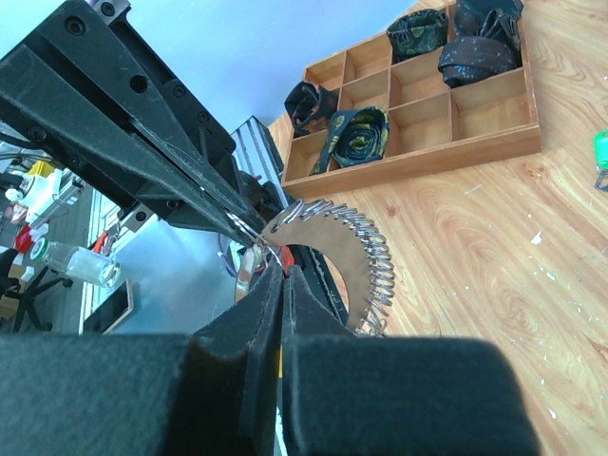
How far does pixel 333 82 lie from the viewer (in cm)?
67.5

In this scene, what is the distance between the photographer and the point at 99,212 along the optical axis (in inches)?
41.54

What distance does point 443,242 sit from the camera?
0.44 metres

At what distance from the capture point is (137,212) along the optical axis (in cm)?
20.5

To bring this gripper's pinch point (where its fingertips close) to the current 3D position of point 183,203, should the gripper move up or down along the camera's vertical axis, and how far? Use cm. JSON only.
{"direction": "up", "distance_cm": 3.1}

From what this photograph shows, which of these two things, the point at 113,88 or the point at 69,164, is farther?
the point at 69,164

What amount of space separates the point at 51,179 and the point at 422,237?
1.32 meters

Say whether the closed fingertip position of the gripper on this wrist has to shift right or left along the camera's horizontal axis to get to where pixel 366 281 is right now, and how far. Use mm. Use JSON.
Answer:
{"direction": "right", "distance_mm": 34}

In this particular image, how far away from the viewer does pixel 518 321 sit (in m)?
0.36

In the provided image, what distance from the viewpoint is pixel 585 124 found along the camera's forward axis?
1.329 feet

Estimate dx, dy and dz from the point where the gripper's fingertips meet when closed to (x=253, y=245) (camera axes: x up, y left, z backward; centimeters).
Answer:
(1.1, 1.3, -0.2)

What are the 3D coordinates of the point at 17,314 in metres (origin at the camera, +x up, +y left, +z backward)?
(-0.669, 2.126, -2.741)

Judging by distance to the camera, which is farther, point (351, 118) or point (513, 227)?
point (351, 118)

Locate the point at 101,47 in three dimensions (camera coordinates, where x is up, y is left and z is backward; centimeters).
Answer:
(7.4, 8.3, -15.2)

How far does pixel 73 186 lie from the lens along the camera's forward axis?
4.031 ft

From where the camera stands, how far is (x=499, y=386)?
0.102ft

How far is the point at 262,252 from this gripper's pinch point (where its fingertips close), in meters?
0.01

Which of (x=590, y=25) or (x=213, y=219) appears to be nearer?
(x=213, y=219)

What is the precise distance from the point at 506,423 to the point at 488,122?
0.52 metres

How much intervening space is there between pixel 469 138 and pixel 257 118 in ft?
1.62

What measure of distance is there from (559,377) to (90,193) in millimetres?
1280

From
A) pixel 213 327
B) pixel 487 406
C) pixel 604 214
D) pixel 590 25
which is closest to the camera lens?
pixel 487 406

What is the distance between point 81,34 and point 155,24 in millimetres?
560

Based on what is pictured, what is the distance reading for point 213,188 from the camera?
0.484 feet

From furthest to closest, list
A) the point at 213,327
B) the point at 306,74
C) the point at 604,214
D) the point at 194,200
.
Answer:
the point at 306,74 → the point at 604,214 → the point at 194,200 → the point at 213,327

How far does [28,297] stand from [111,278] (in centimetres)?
255.0

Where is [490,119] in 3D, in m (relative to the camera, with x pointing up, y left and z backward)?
(0.137, -0.243, -0.471)
